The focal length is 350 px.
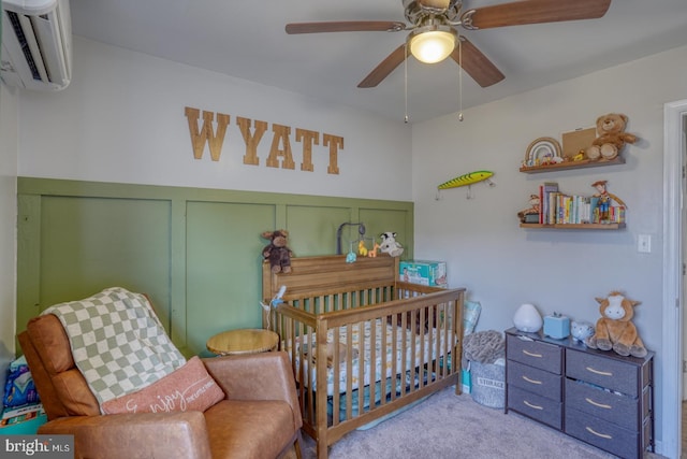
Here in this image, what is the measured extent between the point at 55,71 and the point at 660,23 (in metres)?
3.03

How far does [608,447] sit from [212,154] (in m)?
3.11

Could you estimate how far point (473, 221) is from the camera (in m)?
3.23

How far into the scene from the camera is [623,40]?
81.1 inches

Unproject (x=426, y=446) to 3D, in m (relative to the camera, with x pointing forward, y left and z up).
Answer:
(2.18, -0.51, -1.34)

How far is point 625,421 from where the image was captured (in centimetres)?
204

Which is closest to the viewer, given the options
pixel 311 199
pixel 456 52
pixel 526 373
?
pixel 456 52

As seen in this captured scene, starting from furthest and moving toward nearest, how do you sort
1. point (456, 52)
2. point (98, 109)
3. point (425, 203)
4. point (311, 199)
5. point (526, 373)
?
point (425, 203), point (311, 199), point (526, 373), point (98, 109), point (456, 52)

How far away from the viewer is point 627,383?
205 cm

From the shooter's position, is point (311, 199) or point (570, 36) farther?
point (311, 199)

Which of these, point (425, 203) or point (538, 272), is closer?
point (538, 272)

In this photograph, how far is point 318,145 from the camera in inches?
118

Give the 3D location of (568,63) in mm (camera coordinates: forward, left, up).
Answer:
(2348, -1498, 1101)

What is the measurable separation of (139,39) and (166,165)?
73 centimetres

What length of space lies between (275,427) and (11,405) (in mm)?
1278

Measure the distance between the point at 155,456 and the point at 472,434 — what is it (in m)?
1.92

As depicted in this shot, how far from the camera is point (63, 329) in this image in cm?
153

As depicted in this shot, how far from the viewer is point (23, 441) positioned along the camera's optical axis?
49.1 inches

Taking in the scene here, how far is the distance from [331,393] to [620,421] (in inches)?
67.2

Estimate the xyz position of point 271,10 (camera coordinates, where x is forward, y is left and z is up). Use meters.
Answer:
(1.79, 0.37, 1.11)

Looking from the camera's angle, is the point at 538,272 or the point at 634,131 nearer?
the point at 634,131

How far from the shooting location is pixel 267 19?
1873mm

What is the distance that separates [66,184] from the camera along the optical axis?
1.98 meters
